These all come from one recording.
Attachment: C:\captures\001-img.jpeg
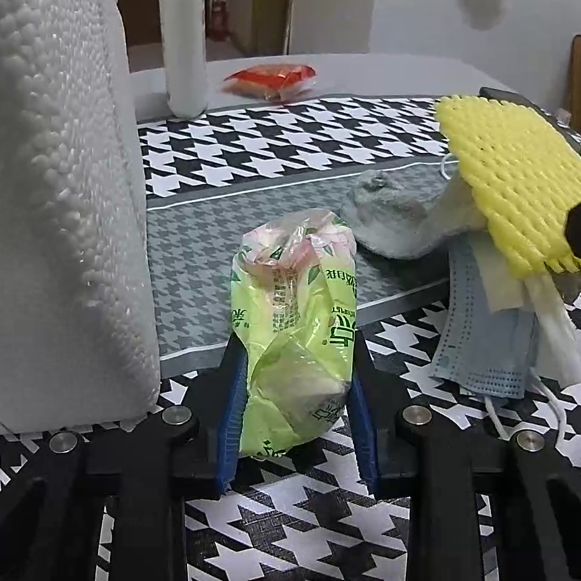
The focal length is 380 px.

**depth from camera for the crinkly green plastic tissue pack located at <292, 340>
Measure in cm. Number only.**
10.7

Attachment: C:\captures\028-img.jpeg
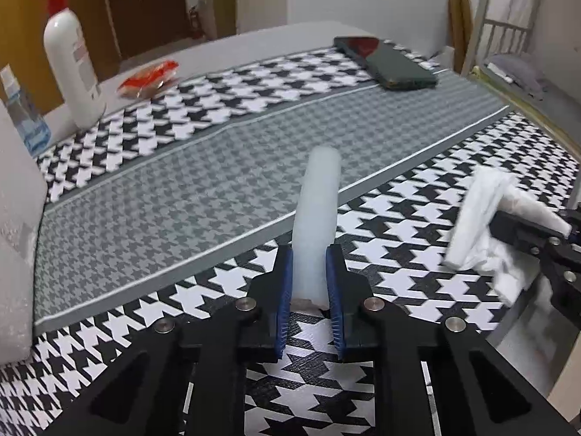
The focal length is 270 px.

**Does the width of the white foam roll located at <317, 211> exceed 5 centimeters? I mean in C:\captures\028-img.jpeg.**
no

